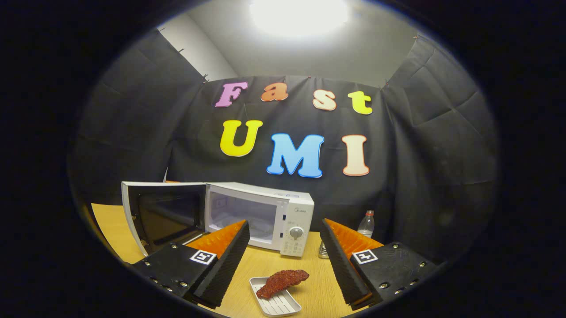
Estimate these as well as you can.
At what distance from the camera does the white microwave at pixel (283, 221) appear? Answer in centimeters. 38.9 centimeters
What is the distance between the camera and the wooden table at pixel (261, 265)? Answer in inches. 12.6 inches
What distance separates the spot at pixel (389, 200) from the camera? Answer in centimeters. 63.9 centimeters
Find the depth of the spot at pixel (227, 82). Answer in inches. 42.5 inches
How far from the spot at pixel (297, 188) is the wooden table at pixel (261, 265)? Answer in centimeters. 53.6 centimeters
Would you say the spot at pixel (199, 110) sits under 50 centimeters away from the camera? no
